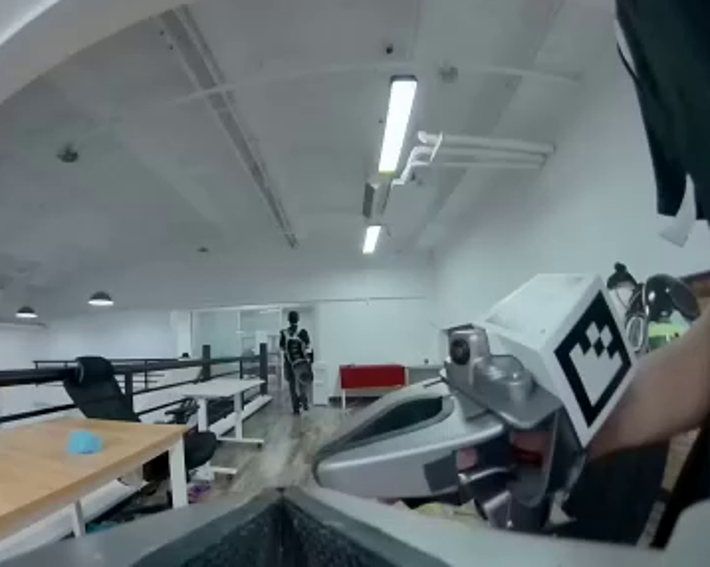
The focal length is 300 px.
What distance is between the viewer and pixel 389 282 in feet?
20.341

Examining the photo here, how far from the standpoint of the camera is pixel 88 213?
11.186 ft

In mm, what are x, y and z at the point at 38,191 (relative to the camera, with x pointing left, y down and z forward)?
(3981, -1487, 2569)

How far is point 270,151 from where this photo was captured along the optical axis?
3.379 metres

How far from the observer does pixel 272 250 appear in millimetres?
5948

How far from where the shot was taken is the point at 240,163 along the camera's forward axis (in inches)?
135.43

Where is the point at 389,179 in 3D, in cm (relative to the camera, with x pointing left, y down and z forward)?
(-38.5, -109.9, 325.4)

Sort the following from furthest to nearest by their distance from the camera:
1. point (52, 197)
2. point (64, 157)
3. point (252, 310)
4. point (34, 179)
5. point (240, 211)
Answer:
1. point (252, 310)
2. point (240, 211)
3. point (52, 197)
4. point (34, 179)
5. point (64, 157)

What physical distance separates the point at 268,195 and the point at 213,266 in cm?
233.9

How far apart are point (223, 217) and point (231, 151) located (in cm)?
164.0

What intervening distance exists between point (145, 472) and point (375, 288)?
5.369 m

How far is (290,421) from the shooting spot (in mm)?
4169

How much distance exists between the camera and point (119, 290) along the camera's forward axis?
5039 mm

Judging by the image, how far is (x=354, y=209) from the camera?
5.043 meters

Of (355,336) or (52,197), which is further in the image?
(355,336)

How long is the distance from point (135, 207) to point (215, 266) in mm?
2152

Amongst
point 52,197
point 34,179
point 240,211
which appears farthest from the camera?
point 240,211

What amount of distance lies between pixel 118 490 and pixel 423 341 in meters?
5.594

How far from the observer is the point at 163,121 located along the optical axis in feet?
8.217

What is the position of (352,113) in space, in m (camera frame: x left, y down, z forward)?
(-0.031, -1.728, 2.995)

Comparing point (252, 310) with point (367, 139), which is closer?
point (367, 139)

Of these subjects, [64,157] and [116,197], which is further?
[116,197]

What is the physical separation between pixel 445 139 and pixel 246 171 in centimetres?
231.6
